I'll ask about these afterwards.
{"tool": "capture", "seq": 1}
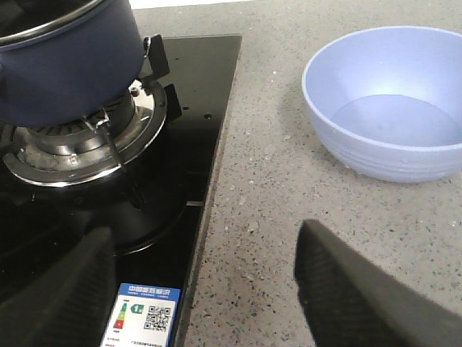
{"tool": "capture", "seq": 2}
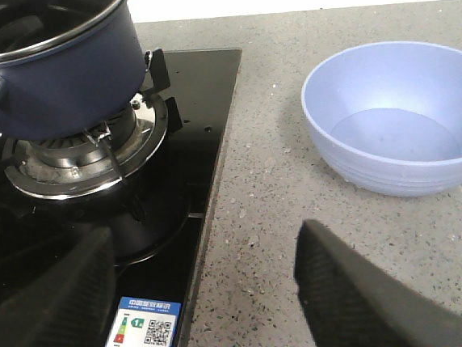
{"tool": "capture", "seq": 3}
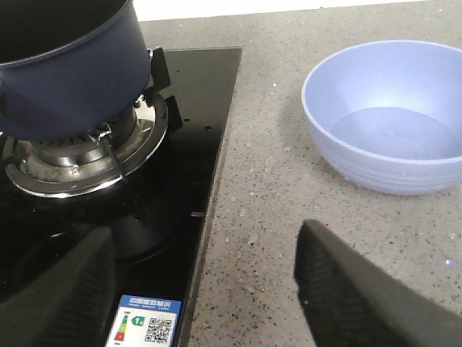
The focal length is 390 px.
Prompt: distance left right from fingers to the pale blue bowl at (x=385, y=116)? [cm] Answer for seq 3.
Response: Roughly 17.3 centimeters to the right.

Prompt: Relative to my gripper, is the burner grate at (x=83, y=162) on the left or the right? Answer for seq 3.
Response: Hmm, left.

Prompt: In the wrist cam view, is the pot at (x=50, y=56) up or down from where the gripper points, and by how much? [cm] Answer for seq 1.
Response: Should be 2.9 centimeters up.

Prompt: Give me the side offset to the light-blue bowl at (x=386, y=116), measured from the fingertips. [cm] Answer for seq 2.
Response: Around 17.4 centimeters to the right.

